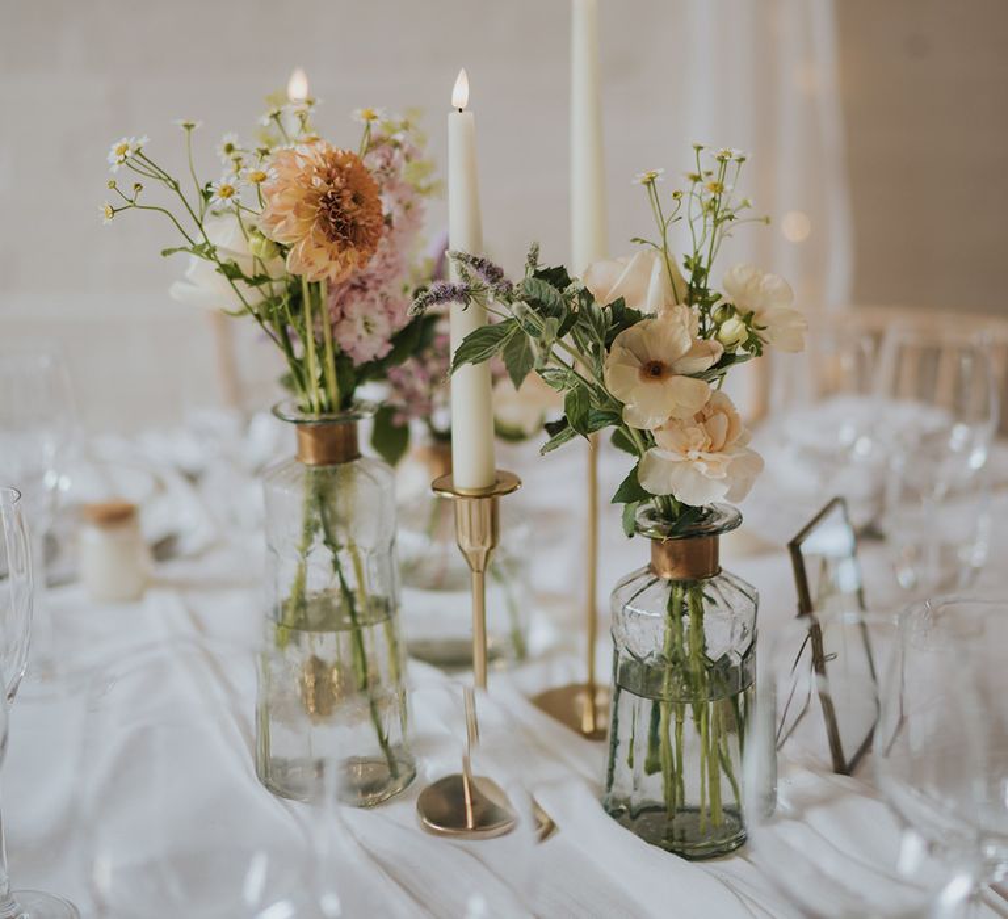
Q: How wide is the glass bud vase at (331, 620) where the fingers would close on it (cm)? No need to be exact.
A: about 6 centimetres
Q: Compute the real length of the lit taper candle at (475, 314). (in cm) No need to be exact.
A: about 20 centimetres
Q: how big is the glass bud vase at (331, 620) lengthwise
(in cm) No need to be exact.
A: about 19 centimetres
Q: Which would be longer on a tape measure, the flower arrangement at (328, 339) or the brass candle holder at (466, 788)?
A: the flower arrangement
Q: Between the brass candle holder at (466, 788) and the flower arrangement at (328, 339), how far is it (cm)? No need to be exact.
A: about 23 centimetres
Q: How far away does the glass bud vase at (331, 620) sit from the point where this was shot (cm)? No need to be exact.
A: about 85 centimetres
